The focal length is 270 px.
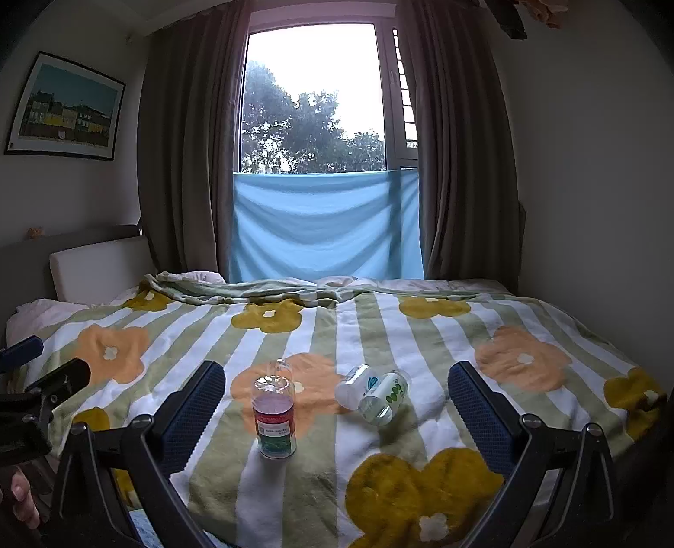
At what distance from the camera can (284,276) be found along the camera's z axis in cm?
146.7

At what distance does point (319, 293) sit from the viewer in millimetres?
981

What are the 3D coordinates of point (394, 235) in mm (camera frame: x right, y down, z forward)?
(324, -221, 1476)

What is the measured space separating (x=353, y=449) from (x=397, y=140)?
1.495 metres

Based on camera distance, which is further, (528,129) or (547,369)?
(528,129)

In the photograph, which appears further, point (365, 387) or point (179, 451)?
point (365, 387)

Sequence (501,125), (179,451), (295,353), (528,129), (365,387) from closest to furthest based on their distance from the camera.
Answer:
(179,451)
(365,387)
(295,353)
(528,129)
(501,125)

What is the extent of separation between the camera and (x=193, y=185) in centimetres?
114.9

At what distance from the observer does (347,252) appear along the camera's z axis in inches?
57.84

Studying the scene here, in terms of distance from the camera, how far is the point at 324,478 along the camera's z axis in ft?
0.945

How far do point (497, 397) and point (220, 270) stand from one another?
144.2cm

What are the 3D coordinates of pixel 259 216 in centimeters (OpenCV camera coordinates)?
(-42.6, -32.0, 140.9)

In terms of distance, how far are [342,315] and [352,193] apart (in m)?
0.804

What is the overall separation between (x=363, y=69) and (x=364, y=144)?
543 millimetres

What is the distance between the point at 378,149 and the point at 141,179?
1386 mm

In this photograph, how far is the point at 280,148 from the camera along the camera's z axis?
137.3cm

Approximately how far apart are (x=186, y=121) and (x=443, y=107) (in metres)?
1.342

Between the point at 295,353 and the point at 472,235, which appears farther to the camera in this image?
the point at 472,235

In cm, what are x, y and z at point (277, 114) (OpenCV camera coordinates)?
(-34.4, -93.3, 132.8)

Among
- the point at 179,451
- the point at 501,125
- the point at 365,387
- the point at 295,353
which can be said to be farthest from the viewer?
the point at 501,125

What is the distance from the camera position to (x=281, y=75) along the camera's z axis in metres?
1.271

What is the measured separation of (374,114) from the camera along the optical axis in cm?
135.9

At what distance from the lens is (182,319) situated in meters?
0.784
